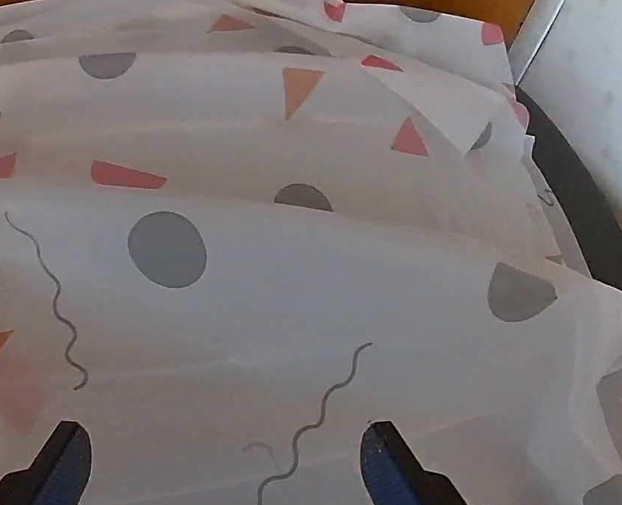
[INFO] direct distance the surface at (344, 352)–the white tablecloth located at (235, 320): 0.045m
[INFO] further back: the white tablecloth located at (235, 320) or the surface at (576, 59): The surface at (576, 59)
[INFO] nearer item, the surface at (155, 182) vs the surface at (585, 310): The surface at (585, 310)
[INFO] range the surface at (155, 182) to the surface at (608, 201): 0.375m
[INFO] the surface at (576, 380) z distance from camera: 0.163m
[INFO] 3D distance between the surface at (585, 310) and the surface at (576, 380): 0.028m
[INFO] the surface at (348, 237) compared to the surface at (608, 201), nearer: The surface at (348, 237)
